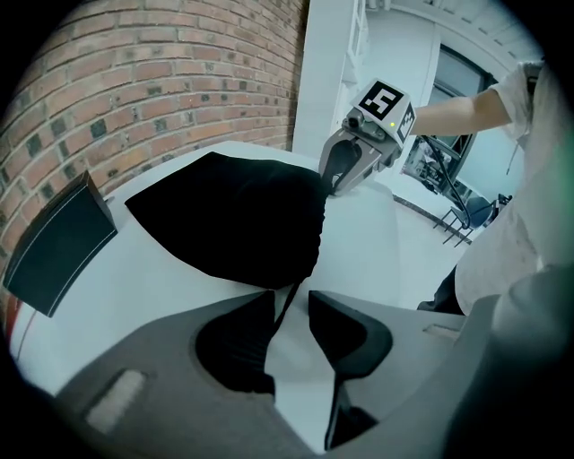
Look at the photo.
The distance between the camera and the thin black drawstring at <285, 307> comes out to 105 mm.
The image puts the spot at pixel <396, 162> at a depth of 1554 mm.
The bag at <229, 220> sits 162 mm from the camera.
The depth of the spot at pixel <276, 312> is 102 mm.
